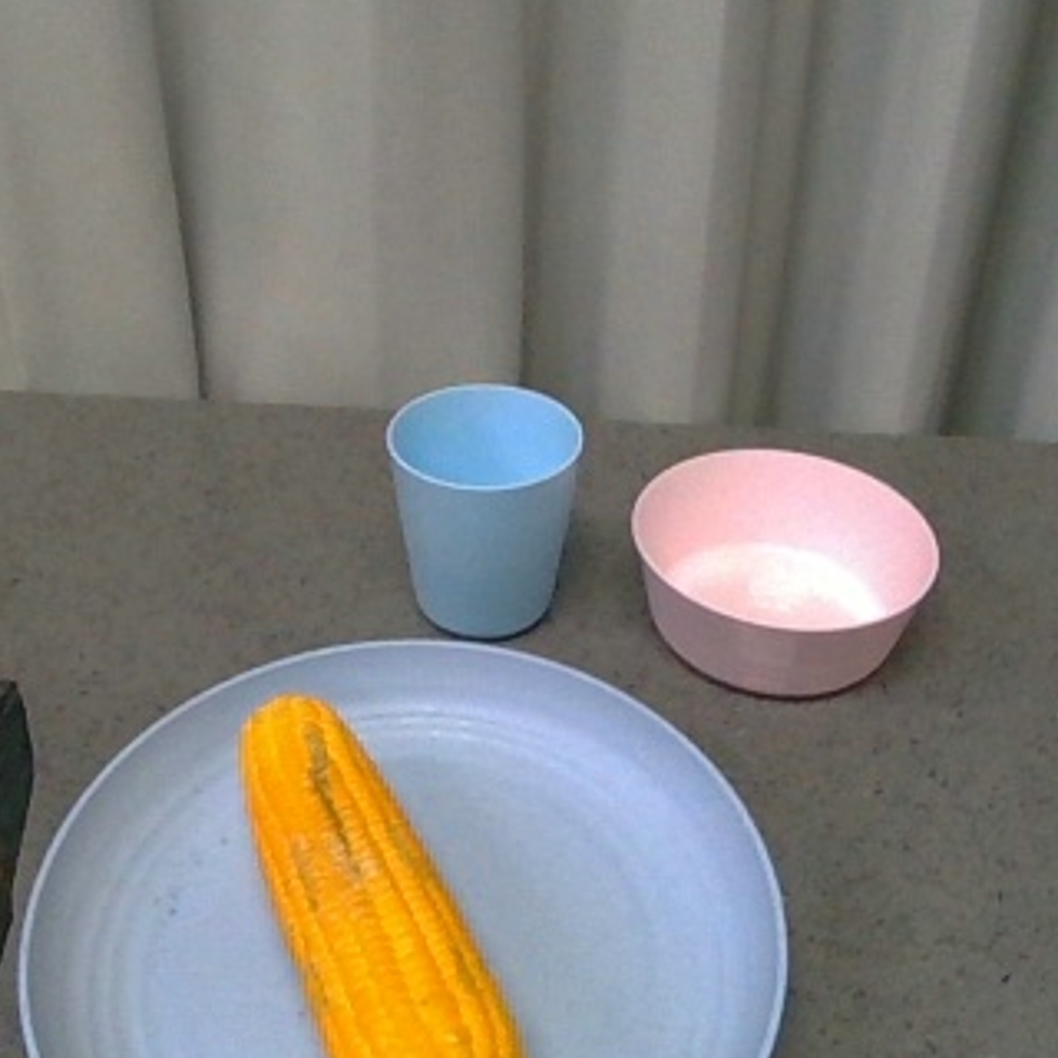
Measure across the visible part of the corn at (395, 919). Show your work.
Actual span ≈ 4.7 cm
Endpoints: (295, 965), (452, 894)
Span in pixels = sqrt((452 - 295)^2 + (965 - 894)^2) = 172 px
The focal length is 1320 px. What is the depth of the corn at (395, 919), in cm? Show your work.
Distance from the camera = focal length * actual span / span in pixels = 1320 * 4.7 / 172 = 36.1 cm
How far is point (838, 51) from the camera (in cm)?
61.6
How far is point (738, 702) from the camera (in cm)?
50.6
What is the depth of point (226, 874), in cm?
42.7
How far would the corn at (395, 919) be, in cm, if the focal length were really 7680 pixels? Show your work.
Distance from the camera = focal length * actual span / span in pixels = 7680 * 4.7 / 172 = 209.9 cm
